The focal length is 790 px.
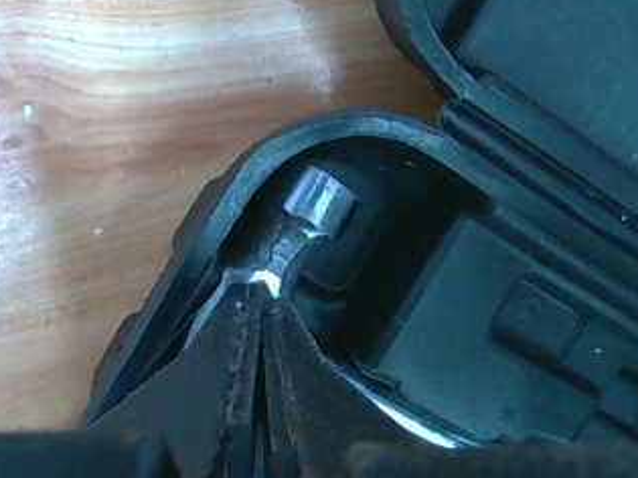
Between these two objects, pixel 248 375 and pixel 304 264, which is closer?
pixel 248 375

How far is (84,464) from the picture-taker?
3.2 cm

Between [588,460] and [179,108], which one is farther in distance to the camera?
[179,108]

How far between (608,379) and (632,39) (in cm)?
7.5

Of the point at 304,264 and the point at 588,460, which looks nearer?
the point at 588,460

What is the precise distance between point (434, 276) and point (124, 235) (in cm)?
6.5

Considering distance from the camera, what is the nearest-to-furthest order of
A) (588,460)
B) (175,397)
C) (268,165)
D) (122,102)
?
(588,460), (175,397), (268,165), (122,102)

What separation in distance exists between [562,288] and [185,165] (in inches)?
3.26

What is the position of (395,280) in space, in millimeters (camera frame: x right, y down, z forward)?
(15, 8, 164)

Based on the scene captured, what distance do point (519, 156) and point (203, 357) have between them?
0.080 metres

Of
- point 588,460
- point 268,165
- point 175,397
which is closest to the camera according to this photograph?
point 588,460

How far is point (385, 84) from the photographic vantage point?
175 millimetres

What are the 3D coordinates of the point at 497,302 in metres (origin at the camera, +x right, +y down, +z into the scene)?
(0.036, 0.013, 0.166)

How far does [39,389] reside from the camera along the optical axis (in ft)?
0.555

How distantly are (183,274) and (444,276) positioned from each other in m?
0.052

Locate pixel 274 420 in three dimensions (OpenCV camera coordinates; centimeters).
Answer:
(-0.5, 2.0, 8.7)

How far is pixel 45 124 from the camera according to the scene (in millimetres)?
157

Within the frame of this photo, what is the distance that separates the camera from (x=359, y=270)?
17.3 cm

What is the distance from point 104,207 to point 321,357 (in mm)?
75

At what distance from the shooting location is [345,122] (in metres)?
0.140

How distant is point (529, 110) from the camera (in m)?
0.156

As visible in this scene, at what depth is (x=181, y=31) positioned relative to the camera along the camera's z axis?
0.524 feet

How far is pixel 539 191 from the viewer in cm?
15.8
